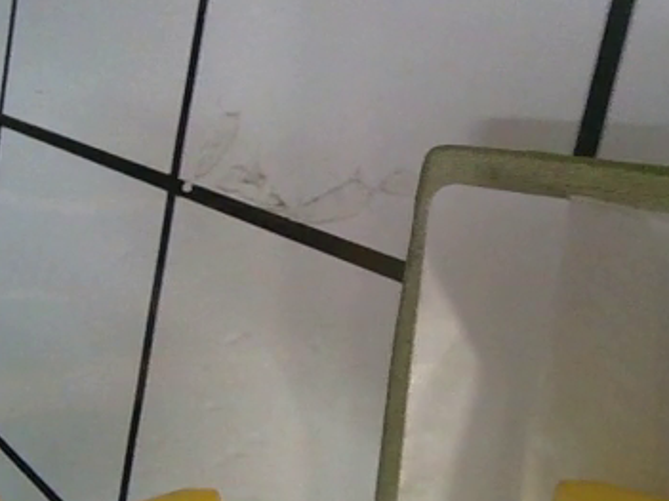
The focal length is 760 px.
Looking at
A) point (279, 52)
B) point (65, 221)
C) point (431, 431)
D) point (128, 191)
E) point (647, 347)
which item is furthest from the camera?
point (65, 221)

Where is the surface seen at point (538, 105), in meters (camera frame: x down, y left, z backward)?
(-0.022, -0.031, -0.114)

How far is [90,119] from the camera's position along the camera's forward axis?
206 mm

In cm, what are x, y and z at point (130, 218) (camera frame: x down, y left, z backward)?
(-0.8, 5.1, -19.2)

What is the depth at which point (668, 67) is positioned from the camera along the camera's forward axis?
10.0 centimetres

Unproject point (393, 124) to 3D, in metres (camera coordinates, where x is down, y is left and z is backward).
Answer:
(-0.022, -0.011, -0.133)

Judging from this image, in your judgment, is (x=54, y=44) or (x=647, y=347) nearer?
(x=647, y=347)

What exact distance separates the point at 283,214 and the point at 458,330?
0.050 metres

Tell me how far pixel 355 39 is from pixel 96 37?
9.5cm

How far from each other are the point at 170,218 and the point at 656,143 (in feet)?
0.376

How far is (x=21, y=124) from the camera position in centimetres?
23.4

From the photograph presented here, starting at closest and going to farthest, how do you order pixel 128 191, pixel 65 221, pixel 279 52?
pixel 279 52
pixel 128 191
pixel 65 221

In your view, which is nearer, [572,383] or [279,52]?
[572,383]

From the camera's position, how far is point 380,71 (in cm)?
13.5

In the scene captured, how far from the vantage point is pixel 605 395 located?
0.102m

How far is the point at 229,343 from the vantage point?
0.541 ft

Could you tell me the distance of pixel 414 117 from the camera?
0.426ft

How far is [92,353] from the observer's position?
20.5 cm

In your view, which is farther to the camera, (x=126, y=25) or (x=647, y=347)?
(x=126, y=25)

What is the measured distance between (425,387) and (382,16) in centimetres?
6.6

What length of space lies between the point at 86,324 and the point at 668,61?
6.36 inches

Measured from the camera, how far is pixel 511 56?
0.383 ft
